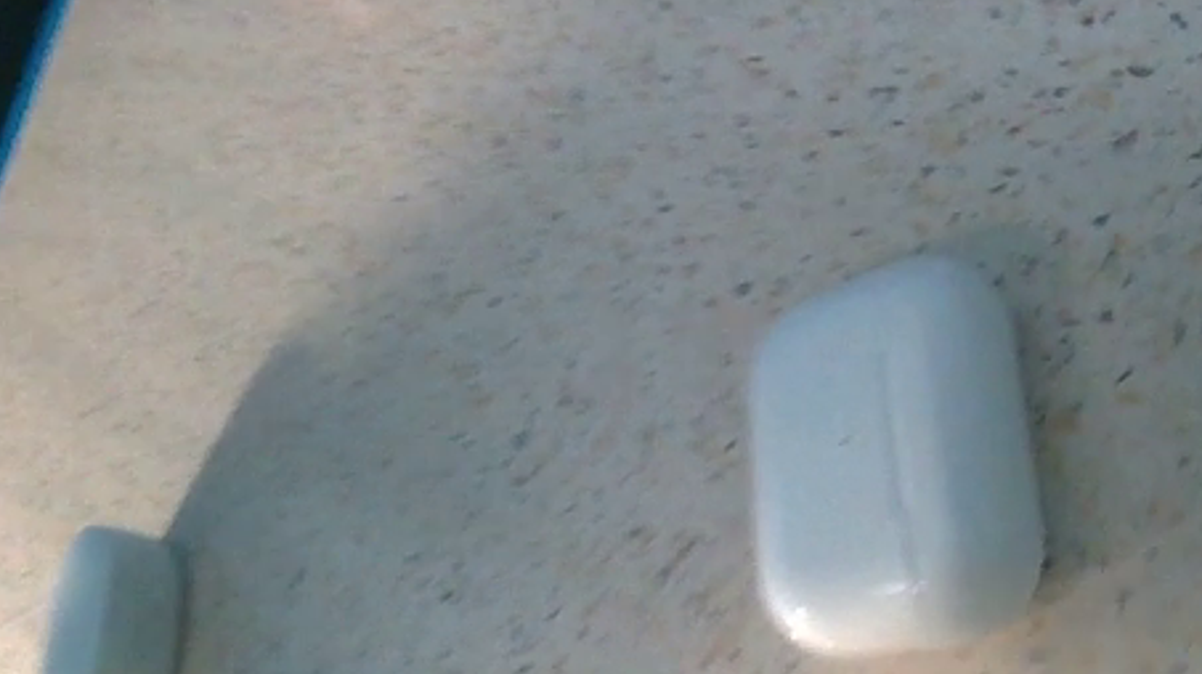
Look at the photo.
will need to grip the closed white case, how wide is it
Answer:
1.7 inches
